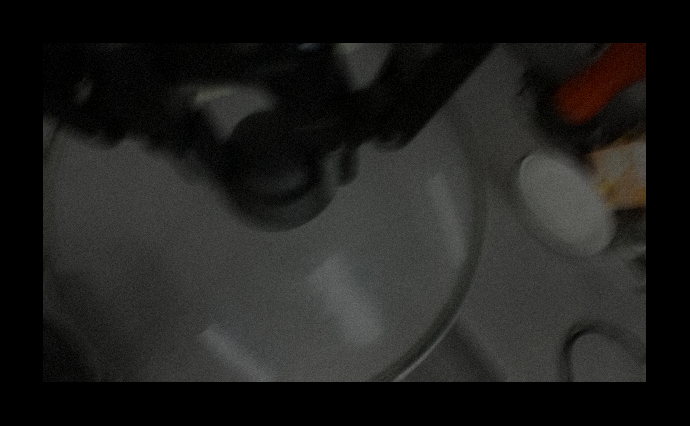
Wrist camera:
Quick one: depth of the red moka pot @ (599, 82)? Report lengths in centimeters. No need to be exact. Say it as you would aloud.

eighty centimetres

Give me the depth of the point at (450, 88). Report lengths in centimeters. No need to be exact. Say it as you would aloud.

nine centimetres

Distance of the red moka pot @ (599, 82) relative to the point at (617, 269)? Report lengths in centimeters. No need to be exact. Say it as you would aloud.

forty-one centimetres

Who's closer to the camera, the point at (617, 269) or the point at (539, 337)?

the point at (539, 337)

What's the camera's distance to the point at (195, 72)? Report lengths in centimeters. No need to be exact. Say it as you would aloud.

nine centimetres

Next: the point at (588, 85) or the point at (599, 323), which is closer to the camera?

the point at (599, 323)

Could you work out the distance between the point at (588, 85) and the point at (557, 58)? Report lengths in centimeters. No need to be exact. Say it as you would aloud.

seventeen centimetres

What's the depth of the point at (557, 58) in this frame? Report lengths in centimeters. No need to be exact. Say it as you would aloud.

ninety-five centimetres

